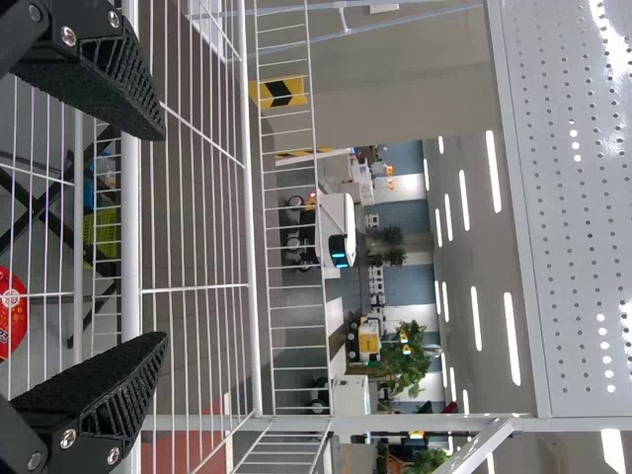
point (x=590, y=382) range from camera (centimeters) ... 44.5
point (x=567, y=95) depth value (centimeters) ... 48.2
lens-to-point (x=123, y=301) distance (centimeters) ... 28.2
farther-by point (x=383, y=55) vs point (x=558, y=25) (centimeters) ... 107.7
